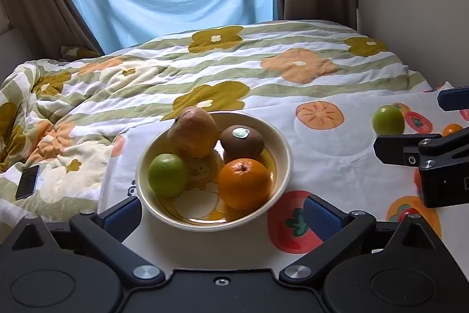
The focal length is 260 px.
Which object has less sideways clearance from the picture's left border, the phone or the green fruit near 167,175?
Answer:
the phone
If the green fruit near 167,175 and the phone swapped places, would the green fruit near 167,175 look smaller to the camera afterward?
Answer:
yes
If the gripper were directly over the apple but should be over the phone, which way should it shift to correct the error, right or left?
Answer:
left
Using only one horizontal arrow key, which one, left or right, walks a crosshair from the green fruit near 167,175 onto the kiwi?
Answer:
right
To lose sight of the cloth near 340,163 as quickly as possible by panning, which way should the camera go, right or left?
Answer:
left
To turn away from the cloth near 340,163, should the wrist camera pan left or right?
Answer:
left
